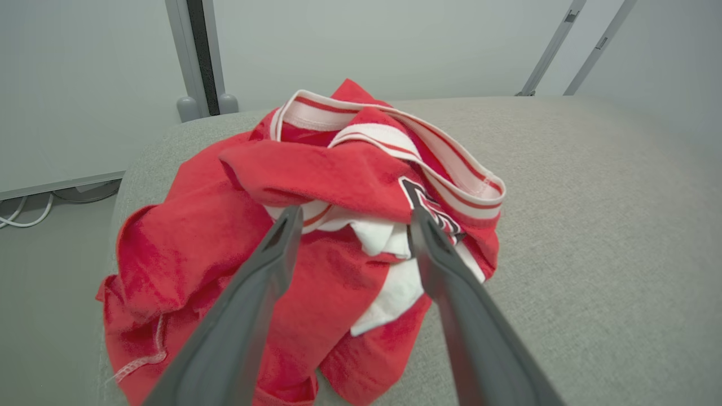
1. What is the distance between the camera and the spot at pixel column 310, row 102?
about 0.160 metres
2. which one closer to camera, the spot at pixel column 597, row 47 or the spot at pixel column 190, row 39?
the spot at pixel column 190, row 39
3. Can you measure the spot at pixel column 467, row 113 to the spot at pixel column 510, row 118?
about 0.074 metres
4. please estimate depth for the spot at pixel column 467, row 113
about 0.425 metres
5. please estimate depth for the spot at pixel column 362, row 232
about 0.122 metres
